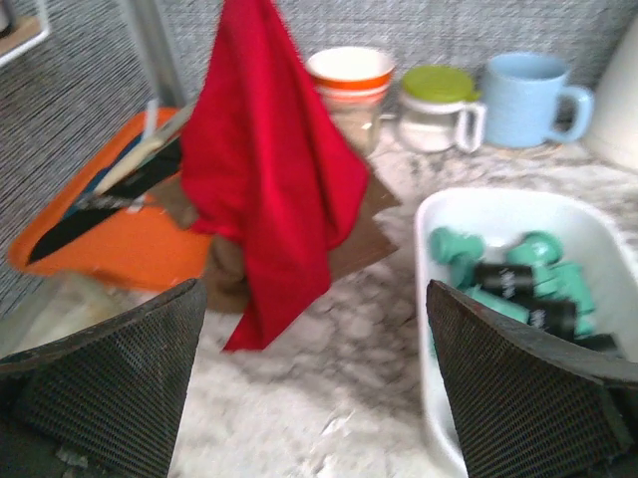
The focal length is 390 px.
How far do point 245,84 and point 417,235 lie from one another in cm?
18.0

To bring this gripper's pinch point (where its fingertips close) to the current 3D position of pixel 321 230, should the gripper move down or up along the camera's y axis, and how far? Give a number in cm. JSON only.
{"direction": "up", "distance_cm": 2.7}

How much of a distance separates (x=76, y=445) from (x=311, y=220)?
26.5 centimetres

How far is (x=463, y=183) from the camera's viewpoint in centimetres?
45.9

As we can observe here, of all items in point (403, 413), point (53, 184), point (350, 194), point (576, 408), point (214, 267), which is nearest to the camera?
point (576, 408)

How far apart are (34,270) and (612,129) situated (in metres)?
0.650

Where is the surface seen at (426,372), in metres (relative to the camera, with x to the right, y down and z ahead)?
(0.066, 0.082, 0.239)

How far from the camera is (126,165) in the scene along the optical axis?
481mm

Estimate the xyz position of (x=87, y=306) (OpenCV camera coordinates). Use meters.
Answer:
(-0.209, 0.059, 0.349)

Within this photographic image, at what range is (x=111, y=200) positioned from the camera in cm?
44.0

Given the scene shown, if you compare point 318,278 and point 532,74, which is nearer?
point 318,278

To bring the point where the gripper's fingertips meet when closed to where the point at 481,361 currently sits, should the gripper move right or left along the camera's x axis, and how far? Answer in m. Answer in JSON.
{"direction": "right", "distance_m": 0.048}

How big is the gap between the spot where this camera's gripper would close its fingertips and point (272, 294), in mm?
173

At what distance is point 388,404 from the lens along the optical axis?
292 mm

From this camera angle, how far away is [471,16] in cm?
51.0

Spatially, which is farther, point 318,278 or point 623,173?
point 623,173

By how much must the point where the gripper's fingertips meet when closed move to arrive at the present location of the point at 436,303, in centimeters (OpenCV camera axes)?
(4.8, 0.4, -1.1)

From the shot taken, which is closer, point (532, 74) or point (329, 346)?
point (329, 346)

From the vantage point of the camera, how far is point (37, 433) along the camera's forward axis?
6.3 centimetres

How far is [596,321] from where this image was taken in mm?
316

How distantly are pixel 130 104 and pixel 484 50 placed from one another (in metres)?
0.503

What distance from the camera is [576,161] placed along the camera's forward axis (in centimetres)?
47.9

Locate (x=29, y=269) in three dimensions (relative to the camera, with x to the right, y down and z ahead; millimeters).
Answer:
(-289, 29, 386)

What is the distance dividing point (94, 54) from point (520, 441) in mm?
579

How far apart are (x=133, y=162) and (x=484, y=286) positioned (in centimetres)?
42.7

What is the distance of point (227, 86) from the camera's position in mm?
355

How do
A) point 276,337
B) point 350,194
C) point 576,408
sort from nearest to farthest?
point 576,408 < point 276,337 < point 350,194
